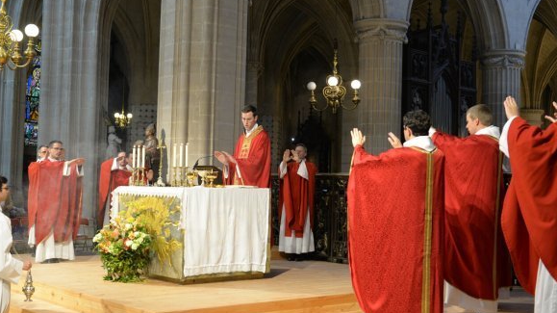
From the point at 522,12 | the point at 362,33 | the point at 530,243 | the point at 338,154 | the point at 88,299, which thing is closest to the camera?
the point at 530,243

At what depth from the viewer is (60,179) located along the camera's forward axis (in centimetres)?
984

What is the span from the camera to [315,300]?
6839mm

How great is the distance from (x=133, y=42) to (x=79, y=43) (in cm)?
749

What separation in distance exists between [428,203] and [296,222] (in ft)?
15.5

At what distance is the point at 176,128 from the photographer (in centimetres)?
974

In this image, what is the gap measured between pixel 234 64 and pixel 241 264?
3467mm

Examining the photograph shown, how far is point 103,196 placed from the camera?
39.7 feet

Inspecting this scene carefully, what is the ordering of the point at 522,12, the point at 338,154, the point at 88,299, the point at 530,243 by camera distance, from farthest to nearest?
1. the point at 338,154
2. the point at 522,12
3. the point at 88,299
4. the point at 530,243

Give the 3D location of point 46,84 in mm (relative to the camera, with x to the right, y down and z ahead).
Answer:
(-4666, -1452, 14357)

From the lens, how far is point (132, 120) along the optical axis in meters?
21.0

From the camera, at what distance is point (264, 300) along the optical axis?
255 inches

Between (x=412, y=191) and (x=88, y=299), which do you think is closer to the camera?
(x=412, y=191)

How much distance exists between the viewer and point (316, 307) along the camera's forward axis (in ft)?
22.5

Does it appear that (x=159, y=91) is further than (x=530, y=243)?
Yes

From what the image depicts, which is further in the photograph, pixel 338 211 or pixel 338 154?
pixel 338 154

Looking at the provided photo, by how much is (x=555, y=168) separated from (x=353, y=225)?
66.7 inches

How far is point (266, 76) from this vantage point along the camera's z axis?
2656 centimetres

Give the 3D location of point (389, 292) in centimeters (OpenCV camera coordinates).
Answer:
(84, 103, 544)

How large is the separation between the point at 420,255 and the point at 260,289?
7.44ft

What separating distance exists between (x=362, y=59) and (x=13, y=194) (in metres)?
9.62

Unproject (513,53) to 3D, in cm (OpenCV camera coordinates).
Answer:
(580, -254, 1767)

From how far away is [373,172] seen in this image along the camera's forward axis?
5.60m
